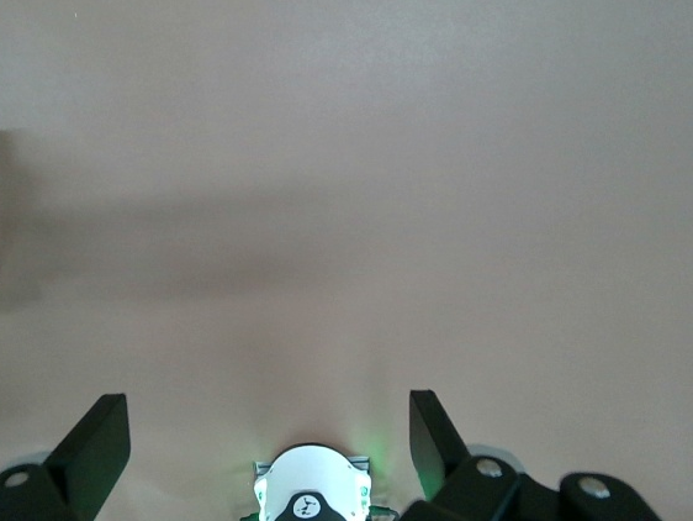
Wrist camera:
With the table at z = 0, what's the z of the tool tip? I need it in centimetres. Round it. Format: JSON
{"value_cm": 51}

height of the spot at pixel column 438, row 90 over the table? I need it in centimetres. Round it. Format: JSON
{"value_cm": 0}

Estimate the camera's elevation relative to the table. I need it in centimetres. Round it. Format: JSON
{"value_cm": 65}

